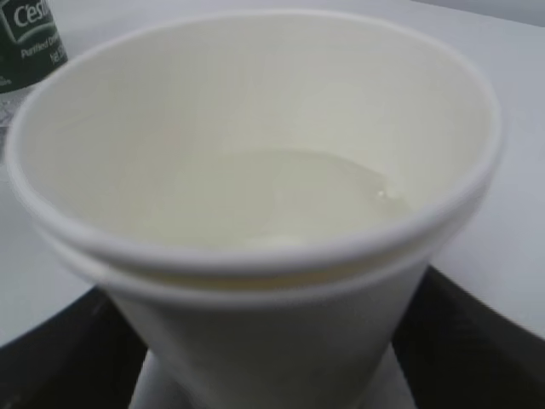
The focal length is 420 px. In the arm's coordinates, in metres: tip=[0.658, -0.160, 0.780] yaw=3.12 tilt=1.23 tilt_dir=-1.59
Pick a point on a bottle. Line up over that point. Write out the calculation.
Bottle: at (32, 51)
Spot straight below the gripper: (269, 309)
Gap right in the image ~ -0.116 m
Gap up in the image ~ 0.132 m
Image right, in the arm's axes = (cos(yaw), sin(yaw)) = (cos(3.12), sin(3.12)) = (-1.000, 0.022)
Image up, in the arm's axes = (-sin(yaw), cos(yaw)) = (-0.022, -1.000)
Move = gap right * image right + gap up * image up = -0.116 * (-1.000, 0.022) + 0.132 * (-0.022, -1.000) = (0.113, -0.135) m
Target = tip + move = (0.658, -0.160) + (0.113, -0.135) = (0.771, -0.295) m
Length of the move = sqrt(0.113**2 + (-0.135)**2) = 0.176 m
Lined up already (within 0.02 m)? 0.176 >= 0.02, so no
